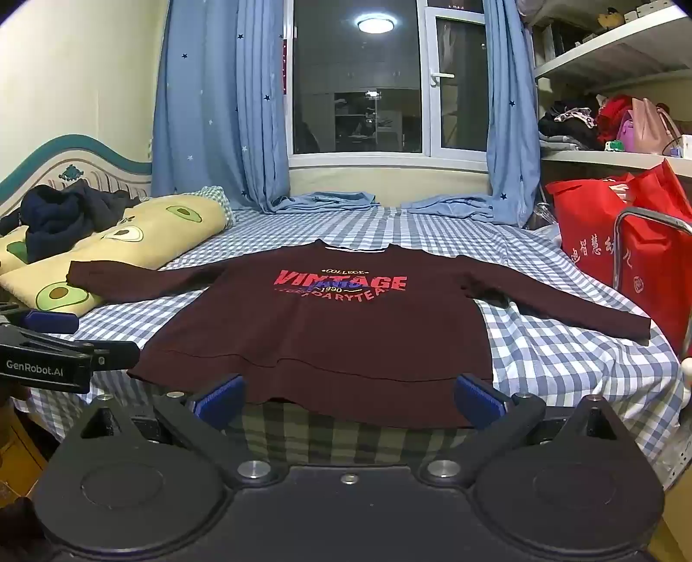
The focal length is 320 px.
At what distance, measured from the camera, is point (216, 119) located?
1.458 metres

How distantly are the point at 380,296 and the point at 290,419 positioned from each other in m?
0.278

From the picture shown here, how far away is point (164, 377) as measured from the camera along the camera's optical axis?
1.214 ft

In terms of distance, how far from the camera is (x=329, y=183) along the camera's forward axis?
5.478ft

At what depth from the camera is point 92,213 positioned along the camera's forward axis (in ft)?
2.491

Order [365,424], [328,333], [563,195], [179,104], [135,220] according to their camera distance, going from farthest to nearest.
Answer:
1. [179,104]
2. [135,220]
3. [563,195]
4. [328,333]
5. [365,424]

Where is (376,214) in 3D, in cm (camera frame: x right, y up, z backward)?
(12.1, 38.4, -143.5)

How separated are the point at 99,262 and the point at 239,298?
41.7 centimetres

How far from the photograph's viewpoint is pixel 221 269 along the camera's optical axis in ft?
2.289

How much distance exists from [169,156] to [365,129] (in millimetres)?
1187

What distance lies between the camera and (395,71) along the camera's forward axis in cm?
149.1

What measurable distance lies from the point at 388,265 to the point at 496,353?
385 mm

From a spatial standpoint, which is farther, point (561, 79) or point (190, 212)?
point (561, 79)

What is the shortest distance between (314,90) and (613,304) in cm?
178.9

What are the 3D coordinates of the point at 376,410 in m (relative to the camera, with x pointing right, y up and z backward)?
(0.028, -0.121, -0.334)

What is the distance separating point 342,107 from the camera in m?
1.612

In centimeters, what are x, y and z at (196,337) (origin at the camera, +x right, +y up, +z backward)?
(-23.3, -6.0, -44.9)

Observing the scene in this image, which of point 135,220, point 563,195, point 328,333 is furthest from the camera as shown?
point 135,220

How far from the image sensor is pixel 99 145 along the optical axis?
1.118m

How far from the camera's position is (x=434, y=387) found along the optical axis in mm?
355

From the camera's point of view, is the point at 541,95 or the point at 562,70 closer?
the point at 562,70

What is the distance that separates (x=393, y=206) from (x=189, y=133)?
1.253 meters

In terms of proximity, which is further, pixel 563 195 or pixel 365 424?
pixel 563 195
